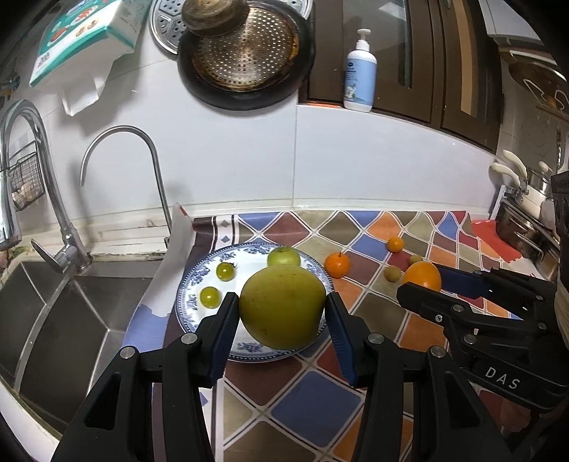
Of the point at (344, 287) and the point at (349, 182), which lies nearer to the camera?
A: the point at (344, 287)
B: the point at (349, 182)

A: the point at (344, 287)

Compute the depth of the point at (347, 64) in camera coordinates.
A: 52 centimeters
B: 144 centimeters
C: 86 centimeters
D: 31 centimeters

D: 31 centimeters

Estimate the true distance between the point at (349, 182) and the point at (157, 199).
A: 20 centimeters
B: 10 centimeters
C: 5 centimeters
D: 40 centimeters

D: 40 centimeters

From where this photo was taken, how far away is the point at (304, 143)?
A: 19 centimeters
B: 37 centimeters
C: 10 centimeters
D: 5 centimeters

B: 37 centimeters

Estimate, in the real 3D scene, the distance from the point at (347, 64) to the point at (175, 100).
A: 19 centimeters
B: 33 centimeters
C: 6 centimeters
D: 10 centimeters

B: 33 centimeters

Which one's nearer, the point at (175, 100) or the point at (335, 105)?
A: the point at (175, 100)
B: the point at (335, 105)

A: the point at (175, 100)

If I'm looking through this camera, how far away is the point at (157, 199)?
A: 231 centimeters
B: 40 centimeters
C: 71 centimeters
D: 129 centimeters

B: 40 centimeters

